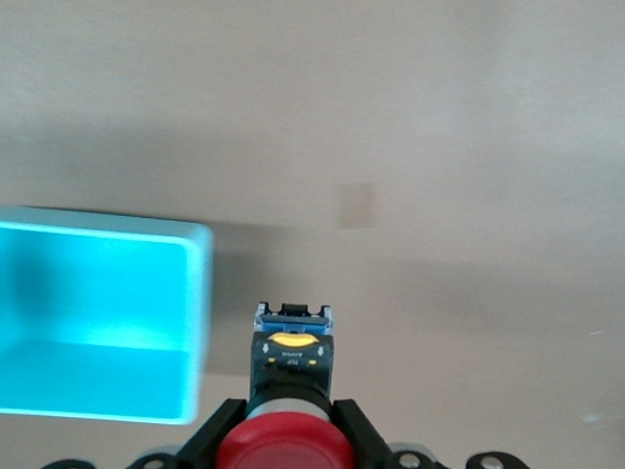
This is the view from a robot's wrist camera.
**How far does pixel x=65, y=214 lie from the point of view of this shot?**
29.0 cm

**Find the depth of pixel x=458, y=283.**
32.2 cm

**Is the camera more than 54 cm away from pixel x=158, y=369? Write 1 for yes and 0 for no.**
0

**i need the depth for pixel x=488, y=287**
32.3 cm

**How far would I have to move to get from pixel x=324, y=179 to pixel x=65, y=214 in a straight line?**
16.3 cm

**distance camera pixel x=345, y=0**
28.1 cm

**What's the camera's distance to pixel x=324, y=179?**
30.4 cm

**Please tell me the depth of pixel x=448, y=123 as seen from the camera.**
29.8 cm

